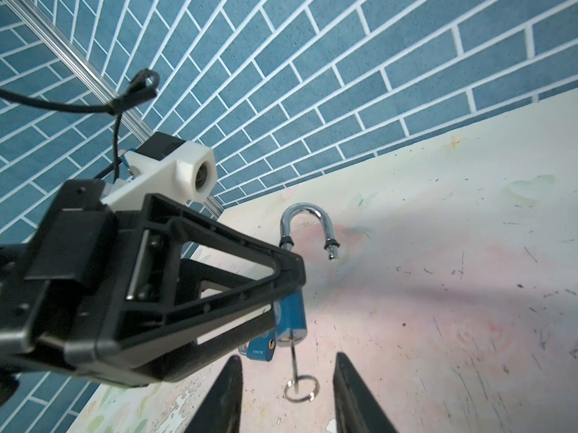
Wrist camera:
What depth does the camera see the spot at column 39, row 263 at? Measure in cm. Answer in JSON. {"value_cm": 8.0}
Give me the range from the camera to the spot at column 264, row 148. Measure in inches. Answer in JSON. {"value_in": 23.2}
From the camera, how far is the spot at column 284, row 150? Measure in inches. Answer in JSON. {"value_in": 22.3}
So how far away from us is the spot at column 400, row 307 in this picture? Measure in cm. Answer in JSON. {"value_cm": 24.7}
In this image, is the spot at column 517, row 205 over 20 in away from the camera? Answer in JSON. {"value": false}
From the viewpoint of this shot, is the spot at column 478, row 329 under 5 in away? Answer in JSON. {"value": false}
